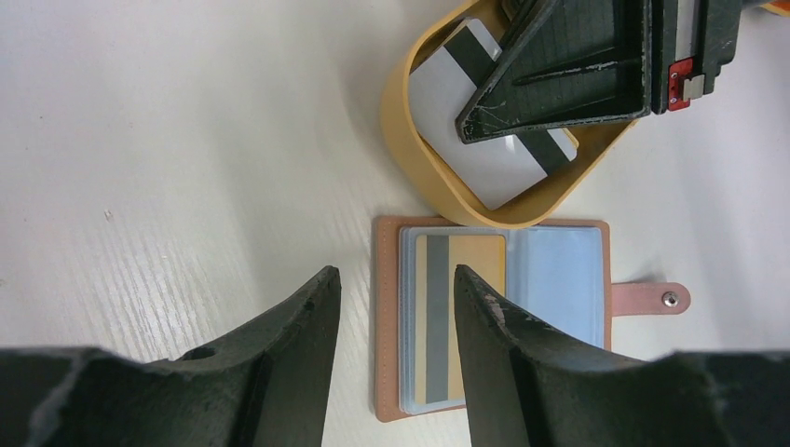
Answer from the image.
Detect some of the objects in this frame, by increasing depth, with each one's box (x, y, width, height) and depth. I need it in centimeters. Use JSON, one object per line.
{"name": "yellow oval container", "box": [380, 0, 255, 229], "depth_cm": 18.2}
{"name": "tan card with stripe", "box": [415, 235, 91, 169], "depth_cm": 21.1}
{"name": "brown leather wallet", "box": [374, 216, 316, 206], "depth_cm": 26.7}

